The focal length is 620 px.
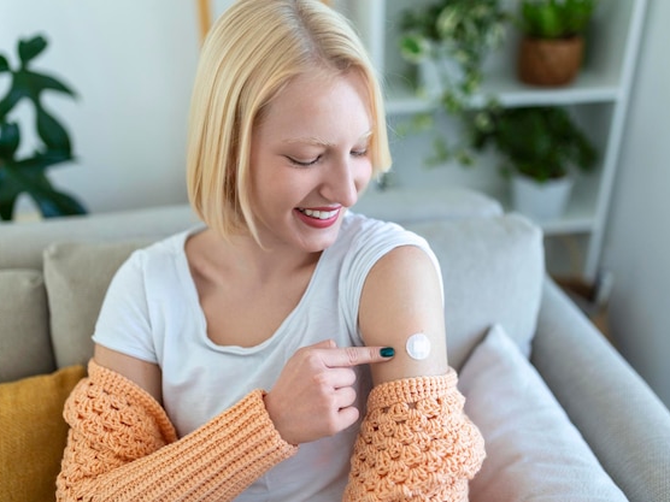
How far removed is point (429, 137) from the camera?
7.13ft

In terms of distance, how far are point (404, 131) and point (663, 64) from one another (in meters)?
0.74

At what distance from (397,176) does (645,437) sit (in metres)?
1.34

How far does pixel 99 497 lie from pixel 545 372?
895 mm

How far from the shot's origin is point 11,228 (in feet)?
4.76

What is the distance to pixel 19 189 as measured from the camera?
1607 mm

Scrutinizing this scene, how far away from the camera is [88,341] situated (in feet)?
4.01

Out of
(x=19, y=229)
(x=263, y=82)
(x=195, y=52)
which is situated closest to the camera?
(x=263, y=82)

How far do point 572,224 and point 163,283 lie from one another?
4.98 feet

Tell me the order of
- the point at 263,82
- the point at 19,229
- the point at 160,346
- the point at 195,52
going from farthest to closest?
the point at 195,52 > the point at 19,229 > the point at 160,346 > the point at 263,82

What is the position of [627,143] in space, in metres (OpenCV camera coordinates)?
(0.92, -0.34, 1.96)

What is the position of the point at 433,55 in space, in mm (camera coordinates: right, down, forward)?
(286, -570, 1819)

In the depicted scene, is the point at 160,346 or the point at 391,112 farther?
the point at 391,112

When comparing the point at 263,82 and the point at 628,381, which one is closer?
the point at 263,82

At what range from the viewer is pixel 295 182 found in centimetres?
86

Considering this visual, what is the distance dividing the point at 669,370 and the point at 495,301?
0.74 metres

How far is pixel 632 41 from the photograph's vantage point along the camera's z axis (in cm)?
179

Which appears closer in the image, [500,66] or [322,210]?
[322,210]

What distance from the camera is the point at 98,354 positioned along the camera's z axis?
1.01 metres

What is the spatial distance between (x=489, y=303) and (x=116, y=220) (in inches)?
35.0

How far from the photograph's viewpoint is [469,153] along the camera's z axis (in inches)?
86.7

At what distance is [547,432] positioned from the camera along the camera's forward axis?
3.47 ft

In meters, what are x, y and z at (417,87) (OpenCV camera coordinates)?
(0.26, -0.52, 1.96)
